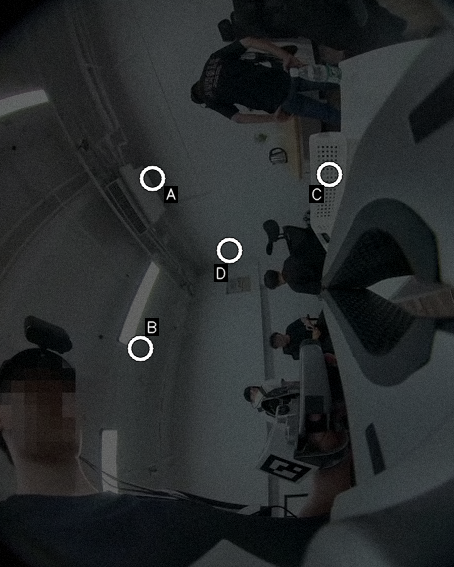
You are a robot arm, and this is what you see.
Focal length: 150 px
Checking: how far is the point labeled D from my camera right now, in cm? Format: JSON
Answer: {"estimate_cm": 370}
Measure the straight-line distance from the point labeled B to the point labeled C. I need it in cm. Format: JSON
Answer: {"estimate_cm": 298}
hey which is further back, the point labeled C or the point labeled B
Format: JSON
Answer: {"estimate": "point labeled B"}
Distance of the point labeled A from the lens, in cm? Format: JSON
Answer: {"estimate_cm": 244}
